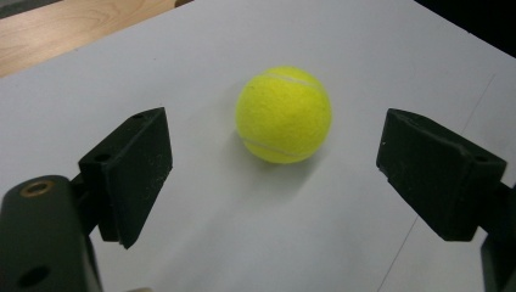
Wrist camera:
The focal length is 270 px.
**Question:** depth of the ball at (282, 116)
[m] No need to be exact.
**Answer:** 0.16 m

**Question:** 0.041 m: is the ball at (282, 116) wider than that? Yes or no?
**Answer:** Yes

